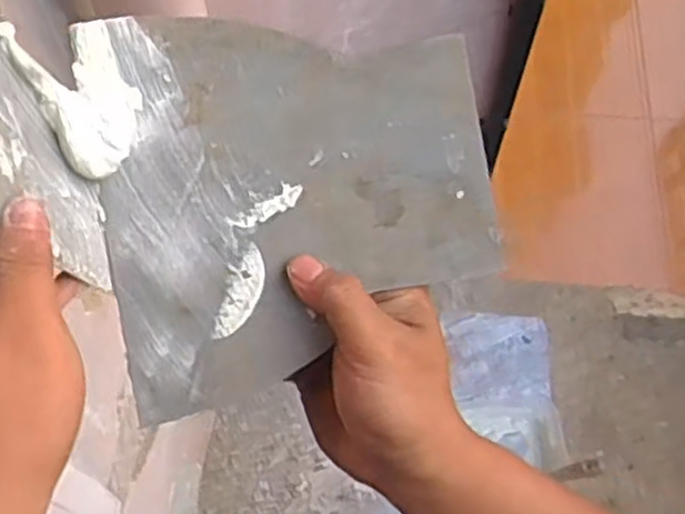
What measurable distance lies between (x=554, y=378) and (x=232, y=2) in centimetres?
96.8

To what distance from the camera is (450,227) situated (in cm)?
39.1

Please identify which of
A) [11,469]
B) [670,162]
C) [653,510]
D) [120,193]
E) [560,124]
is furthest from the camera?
[670,162]

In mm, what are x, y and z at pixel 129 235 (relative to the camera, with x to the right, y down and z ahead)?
(-102, -10, 381)

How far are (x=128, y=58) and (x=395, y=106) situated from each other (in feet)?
0.431

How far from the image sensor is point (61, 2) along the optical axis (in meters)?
0.617

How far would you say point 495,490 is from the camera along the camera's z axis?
0.389 m

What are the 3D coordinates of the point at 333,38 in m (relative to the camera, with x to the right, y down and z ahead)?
(-0.010, -0.243, 0.883)

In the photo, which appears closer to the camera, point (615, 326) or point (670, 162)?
point (615, 326)

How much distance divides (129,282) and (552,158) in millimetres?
1383

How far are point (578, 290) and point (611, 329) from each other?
0.296 ft

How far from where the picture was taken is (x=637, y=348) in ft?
4.917

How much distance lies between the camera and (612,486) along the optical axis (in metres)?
1.325

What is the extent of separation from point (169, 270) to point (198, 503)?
108.1cm

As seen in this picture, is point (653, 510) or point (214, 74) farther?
point (653, 510)

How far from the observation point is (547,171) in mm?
1662

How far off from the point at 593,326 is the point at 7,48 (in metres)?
1.328

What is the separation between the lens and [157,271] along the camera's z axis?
1.252 ft

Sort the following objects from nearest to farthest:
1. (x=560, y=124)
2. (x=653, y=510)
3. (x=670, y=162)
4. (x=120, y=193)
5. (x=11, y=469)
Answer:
(x=11, y=469)
(x=120, y=193)
(x=653, y=510)
(x=560, y=124)
(x=670, y=162)

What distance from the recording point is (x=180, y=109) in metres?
0.382

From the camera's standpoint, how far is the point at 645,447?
4.717 ft

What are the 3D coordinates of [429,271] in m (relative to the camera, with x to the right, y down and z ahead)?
(0.041, 0.007, 0.391)

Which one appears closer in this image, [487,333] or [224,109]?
[224,109]
